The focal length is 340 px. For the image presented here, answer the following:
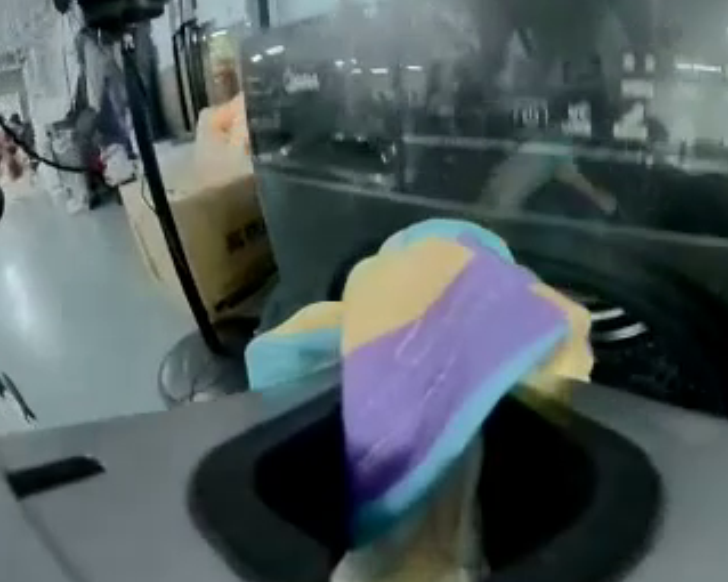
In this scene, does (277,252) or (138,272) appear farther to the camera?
(138,272)

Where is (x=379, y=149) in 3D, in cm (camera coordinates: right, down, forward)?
(0.9, -10.0, 23.2)

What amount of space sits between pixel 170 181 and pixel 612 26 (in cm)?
143.4

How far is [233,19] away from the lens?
1578mm

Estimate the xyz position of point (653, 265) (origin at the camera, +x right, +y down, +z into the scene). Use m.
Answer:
(0.167, -0.006, 0.160)

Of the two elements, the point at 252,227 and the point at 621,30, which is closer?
the point at 621,30

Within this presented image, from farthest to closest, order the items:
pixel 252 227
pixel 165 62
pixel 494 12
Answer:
pixel 165 62 → pixel 252 227 → pixel 494 12

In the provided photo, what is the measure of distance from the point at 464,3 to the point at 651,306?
0.724ft

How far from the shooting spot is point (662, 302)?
0.17m

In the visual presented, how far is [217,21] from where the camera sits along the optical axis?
1658mm

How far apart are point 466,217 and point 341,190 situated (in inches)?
4.47

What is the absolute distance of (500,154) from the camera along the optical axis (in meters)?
0.18

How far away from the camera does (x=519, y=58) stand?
0.14m

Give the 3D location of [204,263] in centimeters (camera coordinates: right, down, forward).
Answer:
(-55.4, -7.7, 119.0)

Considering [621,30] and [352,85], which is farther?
[352,85]

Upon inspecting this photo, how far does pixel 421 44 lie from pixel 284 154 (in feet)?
0.58

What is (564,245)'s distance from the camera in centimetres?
18.7

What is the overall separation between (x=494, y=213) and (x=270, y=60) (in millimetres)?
238

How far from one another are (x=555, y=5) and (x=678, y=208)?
0.424ft

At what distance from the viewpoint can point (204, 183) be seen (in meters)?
1.14

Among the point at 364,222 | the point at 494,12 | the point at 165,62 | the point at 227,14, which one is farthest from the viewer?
the point at 165,62

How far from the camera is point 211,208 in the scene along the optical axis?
3.740 feet

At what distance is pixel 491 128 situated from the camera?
0.17 meters
